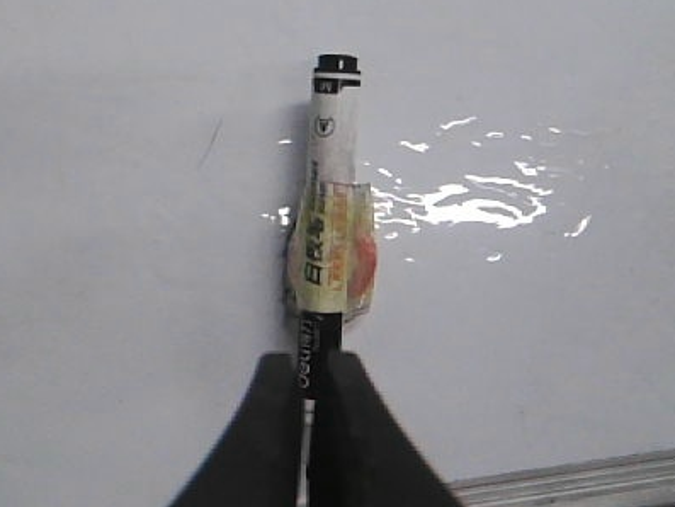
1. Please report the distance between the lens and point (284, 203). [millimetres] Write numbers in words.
Two hundred eighty millimetres
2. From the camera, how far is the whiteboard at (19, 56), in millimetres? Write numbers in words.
Two hundred sixty-three millimetres
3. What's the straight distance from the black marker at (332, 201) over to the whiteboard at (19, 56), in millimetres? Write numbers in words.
One hundred twelve millimetres
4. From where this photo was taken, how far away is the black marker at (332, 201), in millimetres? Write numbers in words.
Two hundred fifty-two millimetres
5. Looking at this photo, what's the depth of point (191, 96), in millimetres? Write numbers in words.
Two hundred seventy-two millimetres
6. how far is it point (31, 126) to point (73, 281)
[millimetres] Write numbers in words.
Fifty-two millimetres
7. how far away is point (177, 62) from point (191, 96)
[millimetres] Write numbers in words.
Twelve millimetres
